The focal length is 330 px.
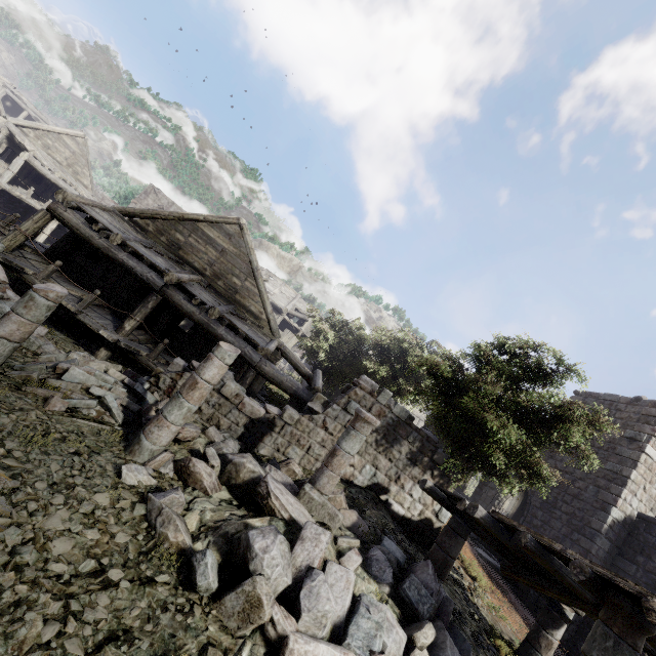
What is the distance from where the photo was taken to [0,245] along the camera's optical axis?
891 centimetres

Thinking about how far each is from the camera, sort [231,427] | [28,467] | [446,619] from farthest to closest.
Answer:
[231,427], [446,619], [28,467]

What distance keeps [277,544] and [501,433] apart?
20.8 ft

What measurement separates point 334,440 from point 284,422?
1.63 meters

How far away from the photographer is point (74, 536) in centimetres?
421

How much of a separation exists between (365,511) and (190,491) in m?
4.49

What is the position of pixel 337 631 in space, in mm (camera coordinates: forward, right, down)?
(4625, 137, 4285)

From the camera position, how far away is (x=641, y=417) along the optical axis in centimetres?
1430

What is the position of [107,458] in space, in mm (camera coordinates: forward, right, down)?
(5945, -4004, 2369)

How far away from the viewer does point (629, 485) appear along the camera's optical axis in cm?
1316

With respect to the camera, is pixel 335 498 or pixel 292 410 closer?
pixel 335 498

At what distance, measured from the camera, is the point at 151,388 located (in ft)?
29.4

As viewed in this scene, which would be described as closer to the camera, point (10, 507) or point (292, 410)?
point (10, 507)

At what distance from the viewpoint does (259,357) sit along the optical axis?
11773 millimetres

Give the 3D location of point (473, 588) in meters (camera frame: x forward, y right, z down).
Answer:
(10.28, 4.55, 8.18)

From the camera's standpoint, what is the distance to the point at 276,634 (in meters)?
4.10

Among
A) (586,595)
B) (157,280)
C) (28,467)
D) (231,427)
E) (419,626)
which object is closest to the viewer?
(28,467)

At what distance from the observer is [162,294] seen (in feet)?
37.2

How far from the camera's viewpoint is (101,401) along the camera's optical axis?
7.21 meters

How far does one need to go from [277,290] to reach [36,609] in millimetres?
31229

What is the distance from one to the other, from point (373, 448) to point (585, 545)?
1029 cm

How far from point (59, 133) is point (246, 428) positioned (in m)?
27.7

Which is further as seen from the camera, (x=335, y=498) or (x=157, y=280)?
(x=157, y=280)
